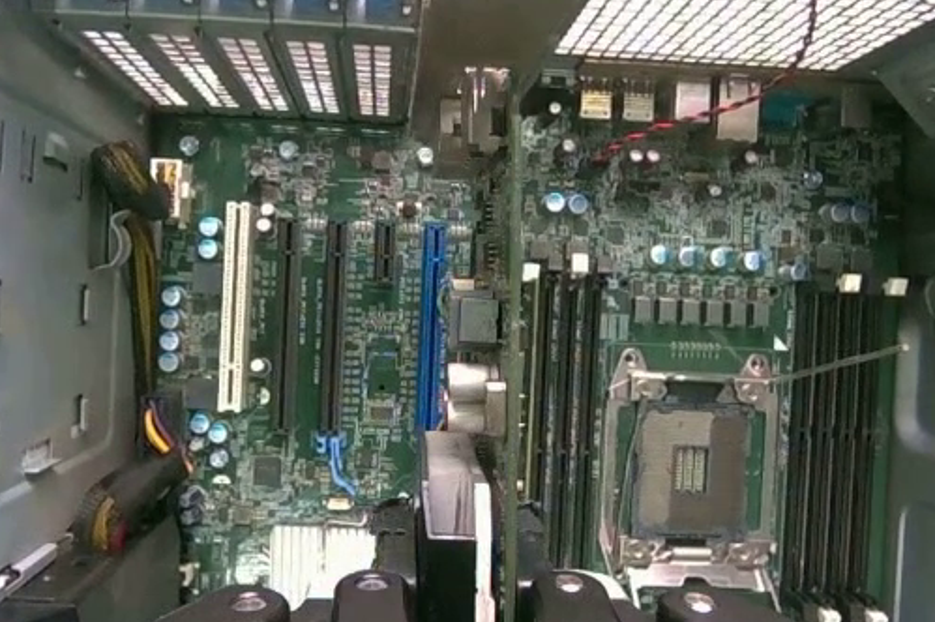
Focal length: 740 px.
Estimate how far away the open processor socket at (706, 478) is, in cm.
33.1
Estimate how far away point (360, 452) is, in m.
0.314
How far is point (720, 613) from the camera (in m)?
0.100
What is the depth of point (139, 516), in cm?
25.0
